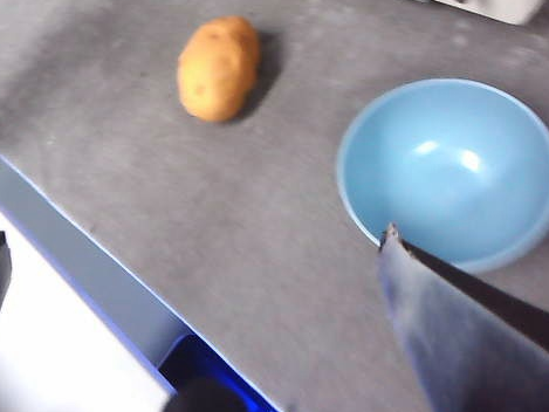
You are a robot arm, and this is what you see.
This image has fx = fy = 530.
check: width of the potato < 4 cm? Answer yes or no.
no

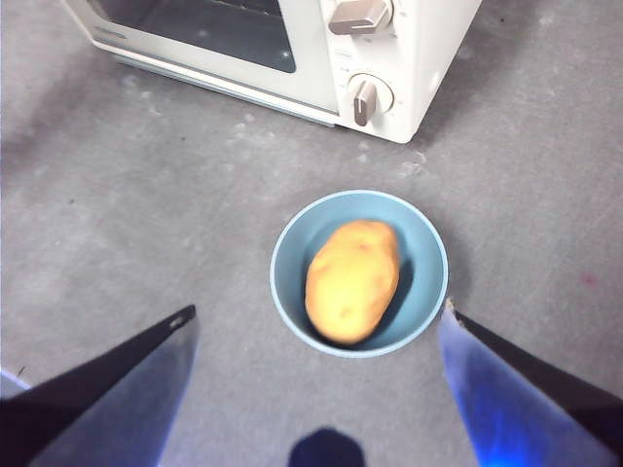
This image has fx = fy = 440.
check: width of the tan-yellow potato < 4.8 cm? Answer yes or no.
no

